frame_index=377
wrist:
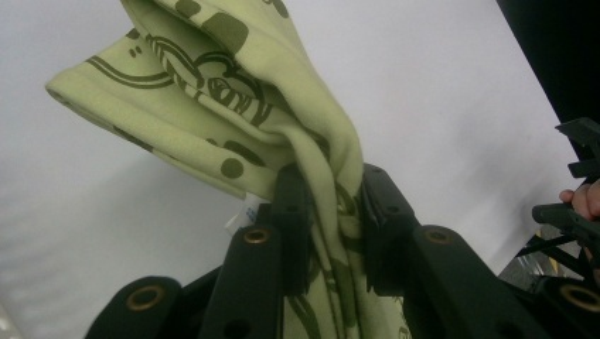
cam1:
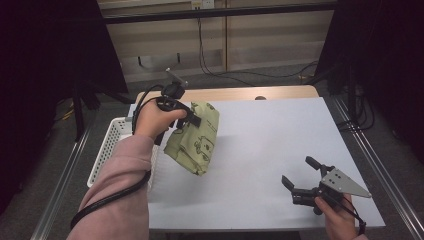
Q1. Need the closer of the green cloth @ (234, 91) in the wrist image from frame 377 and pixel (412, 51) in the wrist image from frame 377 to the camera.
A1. green cloth @ (234, 91) in the wrist image from frame 377

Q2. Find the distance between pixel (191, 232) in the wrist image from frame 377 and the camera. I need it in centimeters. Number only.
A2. 25.0

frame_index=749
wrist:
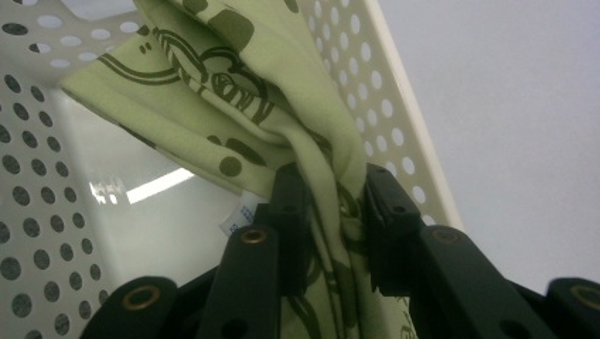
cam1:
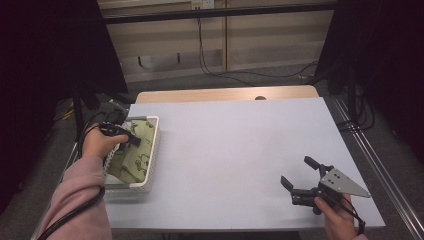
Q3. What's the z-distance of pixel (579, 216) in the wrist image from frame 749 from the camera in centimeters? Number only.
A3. 23.3

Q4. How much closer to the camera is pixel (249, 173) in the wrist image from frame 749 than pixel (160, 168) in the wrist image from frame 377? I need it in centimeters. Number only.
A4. 14.2

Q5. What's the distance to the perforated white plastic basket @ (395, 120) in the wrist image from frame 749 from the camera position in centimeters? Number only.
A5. 13.7

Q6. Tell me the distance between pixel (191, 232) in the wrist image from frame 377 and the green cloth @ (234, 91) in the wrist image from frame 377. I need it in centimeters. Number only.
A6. 17.9

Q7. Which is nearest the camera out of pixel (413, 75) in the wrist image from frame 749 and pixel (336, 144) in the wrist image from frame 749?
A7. pixel (336, 144) in the wrist image from frame 749

